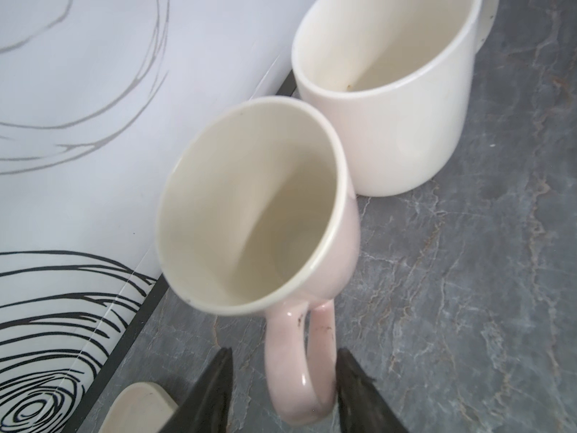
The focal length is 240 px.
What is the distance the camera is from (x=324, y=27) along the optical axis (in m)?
0.134

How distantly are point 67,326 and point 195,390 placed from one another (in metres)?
0.232

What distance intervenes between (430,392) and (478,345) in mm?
35

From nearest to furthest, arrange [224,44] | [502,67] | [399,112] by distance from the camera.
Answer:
[399,112], [502,67], [224,44]

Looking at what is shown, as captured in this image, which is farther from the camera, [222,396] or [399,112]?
[399,112]

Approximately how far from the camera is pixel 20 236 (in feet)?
0.555

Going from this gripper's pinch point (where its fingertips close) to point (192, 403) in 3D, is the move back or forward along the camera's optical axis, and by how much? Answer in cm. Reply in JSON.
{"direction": "back", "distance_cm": 3.0}

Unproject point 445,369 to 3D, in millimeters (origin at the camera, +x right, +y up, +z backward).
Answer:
(84, -77, -130)

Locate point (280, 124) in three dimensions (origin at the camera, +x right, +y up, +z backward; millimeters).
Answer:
(-3, 35, -99)

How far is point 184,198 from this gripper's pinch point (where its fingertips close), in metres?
0.075

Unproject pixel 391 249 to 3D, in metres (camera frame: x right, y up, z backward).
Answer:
(0.067, -0.021, -0.159)

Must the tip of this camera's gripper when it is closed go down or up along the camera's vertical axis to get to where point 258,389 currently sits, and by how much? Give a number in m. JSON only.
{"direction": "down", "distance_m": 0.057}

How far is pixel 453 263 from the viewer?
0.472 feet

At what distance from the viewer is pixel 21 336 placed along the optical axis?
19.2 centimetres

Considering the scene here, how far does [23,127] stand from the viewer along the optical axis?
150 millimetres

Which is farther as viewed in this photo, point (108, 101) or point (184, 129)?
point (184, 129)

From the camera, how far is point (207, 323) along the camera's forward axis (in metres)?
0.193

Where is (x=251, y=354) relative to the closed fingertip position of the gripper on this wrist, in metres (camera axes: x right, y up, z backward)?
(-0.024, -0.040, -0.078)

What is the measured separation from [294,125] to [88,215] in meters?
0.196

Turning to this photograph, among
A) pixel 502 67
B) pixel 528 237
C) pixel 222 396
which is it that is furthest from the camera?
pixel 502 67

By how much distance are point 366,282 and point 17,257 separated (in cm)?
25.0

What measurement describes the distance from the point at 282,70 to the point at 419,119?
0.685 feet

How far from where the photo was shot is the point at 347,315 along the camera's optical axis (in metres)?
0.156

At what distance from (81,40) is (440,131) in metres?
0.222

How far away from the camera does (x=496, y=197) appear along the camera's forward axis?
147 mm

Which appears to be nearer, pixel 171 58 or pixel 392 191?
pixel 392 191

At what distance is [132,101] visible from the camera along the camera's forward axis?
18.6 cm
